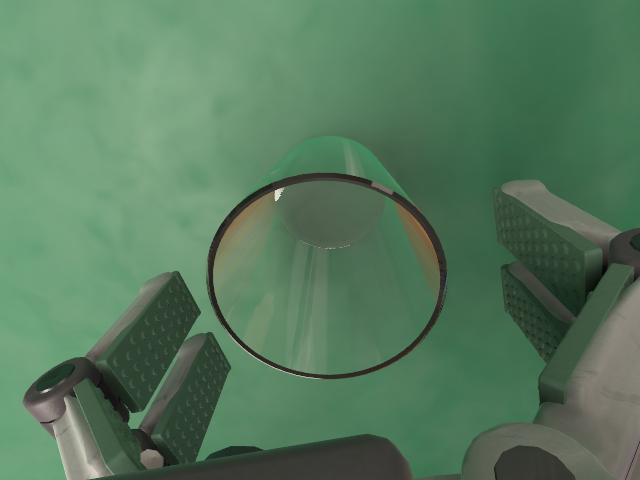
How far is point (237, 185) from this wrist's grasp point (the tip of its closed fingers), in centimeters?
8.4

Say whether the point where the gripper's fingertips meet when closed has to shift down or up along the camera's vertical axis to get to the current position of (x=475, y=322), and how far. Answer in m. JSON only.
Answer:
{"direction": "down", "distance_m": 0.031}

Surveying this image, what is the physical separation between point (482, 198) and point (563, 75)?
6.1cm

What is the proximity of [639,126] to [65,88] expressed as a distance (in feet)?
0.87

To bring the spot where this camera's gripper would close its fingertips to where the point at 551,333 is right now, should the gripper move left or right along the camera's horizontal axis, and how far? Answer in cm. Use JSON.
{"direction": "right", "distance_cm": 5.6}

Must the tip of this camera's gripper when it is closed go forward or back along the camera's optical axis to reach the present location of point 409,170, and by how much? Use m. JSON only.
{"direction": "forward", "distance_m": 0.042}

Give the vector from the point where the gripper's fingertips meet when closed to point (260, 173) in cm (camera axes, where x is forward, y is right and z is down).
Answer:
(4.6, -3.9, -5.2)

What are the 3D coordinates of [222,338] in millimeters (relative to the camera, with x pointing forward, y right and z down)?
(226, -62, 62)

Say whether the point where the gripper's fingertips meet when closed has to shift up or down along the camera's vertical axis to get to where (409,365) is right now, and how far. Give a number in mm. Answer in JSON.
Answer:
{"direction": "down", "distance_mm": 62}

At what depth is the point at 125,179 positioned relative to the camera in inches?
7.26

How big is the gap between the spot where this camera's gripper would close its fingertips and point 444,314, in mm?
104

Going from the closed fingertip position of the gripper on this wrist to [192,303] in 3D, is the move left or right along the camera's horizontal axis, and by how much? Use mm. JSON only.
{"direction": "left", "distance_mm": 57}

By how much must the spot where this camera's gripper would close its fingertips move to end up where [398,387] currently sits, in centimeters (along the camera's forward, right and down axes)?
(10.3, 4.4, 7.9)

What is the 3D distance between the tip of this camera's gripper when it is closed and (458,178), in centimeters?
8.8

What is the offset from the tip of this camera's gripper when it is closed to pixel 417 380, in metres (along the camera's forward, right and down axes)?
(0.100, 0.055, 0.073)

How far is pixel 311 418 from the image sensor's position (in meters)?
0.25

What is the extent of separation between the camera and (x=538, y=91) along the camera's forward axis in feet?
0.52

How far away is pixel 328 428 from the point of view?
25.8cm

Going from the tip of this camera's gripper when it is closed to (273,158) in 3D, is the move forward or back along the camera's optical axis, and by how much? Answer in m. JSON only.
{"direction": "forward", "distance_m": 0.042}

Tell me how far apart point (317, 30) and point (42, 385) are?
0.512 feet
